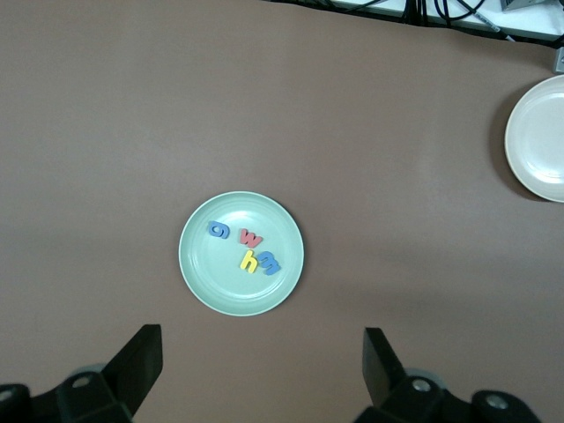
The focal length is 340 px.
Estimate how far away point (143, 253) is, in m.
0.57
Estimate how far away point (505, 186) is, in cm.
55.8
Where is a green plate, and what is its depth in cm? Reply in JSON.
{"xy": [212, 251], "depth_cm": 56.5}
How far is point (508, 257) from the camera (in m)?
0.56
